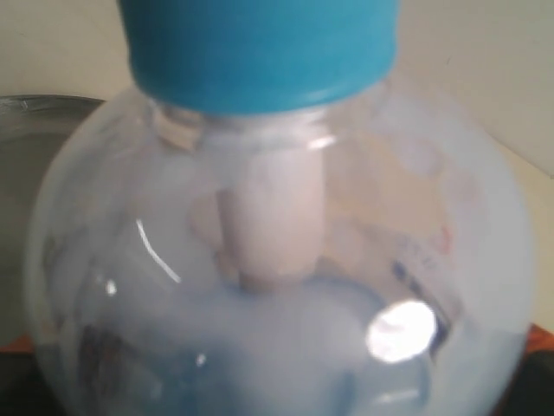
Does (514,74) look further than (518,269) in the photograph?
Yes

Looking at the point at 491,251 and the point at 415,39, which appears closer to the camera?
the point at 491,251

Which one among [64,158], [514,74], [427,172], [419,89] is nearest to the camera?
[64,158]

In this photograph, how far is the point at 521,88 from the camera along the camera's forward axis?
42.6 centimetres

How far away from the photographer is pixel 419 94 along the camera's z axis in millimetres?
471

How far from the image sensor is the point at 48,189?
0.279 meters

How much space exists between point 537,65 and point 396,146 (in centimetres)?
16.0

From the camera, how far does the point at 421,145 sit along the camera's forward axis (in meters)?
0.404

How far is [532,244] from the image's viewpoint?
362 millimetres

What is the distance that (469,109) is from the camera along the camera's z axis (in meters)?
0.472

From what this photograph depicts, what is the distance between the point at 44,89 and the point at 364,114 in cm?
27.9

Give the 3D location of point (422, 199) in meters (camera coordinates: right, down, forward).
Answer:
(0.119, 0.007, 0.347)

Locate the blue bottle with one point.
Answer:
(277, 261)

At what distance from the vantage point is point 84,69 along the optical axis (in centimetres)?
38.2

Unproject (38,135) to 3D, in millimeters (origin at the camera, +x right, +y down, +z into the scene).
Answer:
(-173, -41, 313)

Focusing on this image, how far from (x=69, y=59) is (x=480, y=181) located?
1.283 feet

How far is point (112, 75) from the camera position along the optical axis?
38.6 centimetres

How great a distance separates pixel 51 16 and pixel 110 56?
0.275 feet
